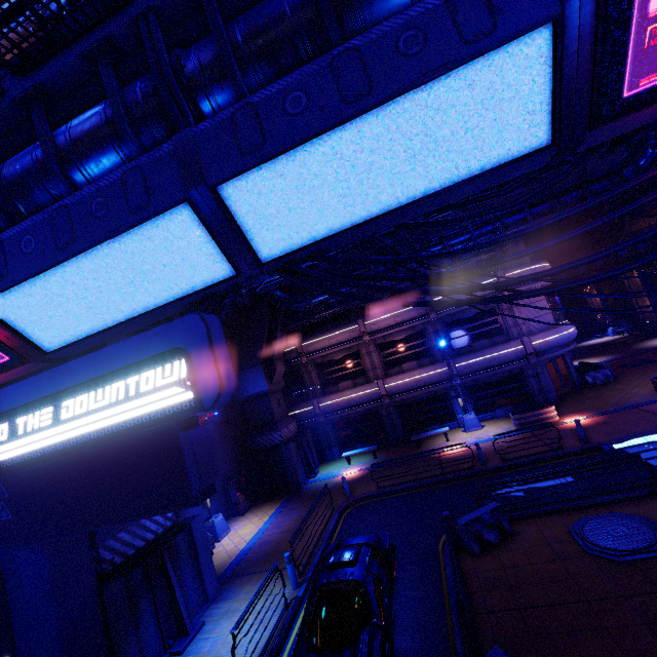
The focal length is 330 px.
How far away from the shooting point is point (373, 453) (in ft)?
71.3

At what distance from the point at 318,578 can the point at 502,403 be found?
61.1ft

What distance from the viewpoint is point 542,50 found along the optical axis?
12.8 ft

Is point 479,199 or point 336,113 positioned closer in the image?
point 336,113

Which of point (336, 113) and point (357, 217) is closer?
point (336, 113)

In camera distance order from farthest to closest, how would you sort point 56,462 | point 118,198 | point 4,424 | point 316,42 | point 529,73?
point 118,198
point 316,42
point 529,73
point 4,424
point 56,462

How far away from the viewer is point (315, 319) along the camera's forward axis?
73.2 feet

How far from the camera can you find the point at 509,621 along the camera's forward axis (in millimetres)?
7215

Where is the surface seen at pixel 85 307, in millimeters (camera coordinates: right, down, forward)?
(-4446, -385, 6016)

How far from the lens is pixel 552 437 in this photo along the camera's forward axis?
16.2 m

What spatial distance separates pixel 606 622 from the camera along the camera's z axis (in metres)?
6.55

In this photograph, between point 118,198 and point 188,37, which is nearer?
point 118,198

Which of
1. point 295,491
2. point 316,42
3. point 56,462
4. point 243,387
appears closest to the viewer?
point 56,462

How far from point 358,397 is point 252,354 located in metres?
8.16

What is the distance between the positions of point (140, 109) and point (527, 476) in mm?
13660

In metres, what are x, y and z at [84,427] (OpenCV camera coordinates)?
(-2.47, 1.00, 3.33)

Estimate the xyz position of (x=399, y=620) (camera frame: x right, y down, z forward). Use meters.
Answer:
(1.83, 7.47, 8.41)

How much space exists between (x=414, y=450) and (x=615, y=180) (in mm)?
17224

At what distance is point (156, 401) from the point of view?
3121 millimetres

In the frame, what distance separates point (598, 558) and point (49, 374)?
39.1 ft

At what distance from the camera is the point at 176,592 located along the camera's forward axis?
9.99 metres

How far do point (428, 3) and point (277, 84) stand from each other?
2.06 m

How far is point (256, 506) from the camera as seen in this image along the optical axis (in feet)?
64.7
